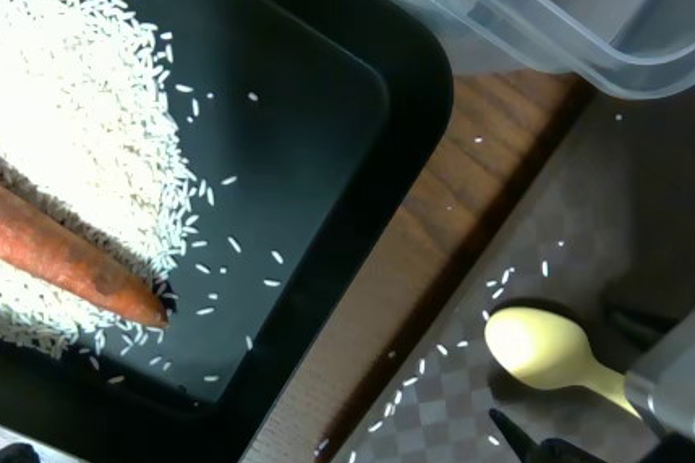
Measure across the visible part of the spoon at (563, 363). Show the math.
Physical size ≈ 3.1 cm
Opposite edges: (557, 387), (574, 323)
Size in pixels = √((574 - 557)² + (387 - 323)²) = 66 px
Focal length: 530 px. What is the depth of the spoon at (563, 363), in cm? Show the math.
Distance = focal length × physical size / size in pixels = 530 × 3.1 / 66 = 24.9 cm
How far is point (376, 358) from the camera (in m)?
0.238
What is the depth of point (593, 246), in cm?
22.6
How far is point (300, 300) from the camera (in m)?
0.213
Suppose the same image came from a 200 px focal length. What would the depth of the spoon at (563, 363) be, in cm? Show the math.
Distance = focal length × physical size / size in pixels = 200 × 3.1 / 66 = 9.4 cm
